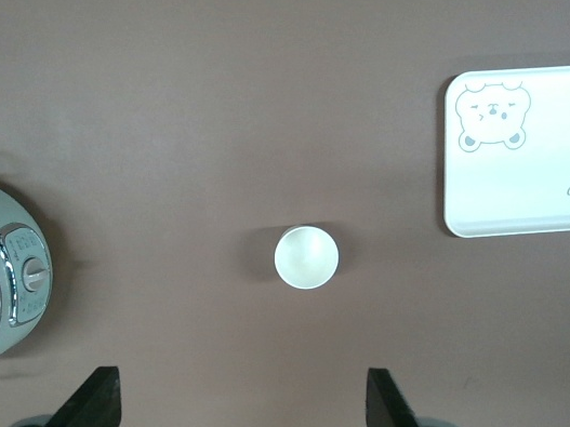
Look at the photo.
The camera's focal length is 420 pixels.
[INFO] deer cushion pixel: Can't see any deer cushion.
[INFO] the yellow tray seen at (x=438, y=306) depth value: No yellow tray in view.
